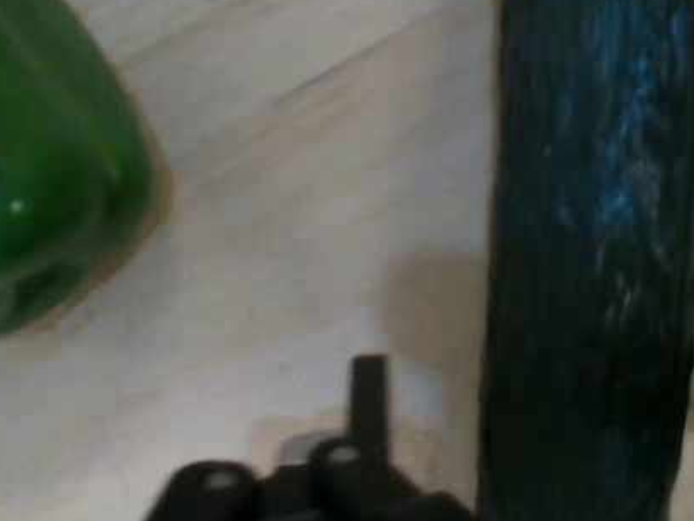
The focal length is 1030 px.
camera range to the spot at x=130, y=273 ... 24.6 cm
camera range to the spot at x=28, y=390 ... 25.4 cm
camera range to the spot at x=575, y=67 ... 17.9 cm
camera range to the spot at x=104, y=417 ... 25.0 cm
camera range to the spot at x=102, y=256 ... 22.5 cm
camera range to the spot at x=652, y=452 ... 18.6 cm
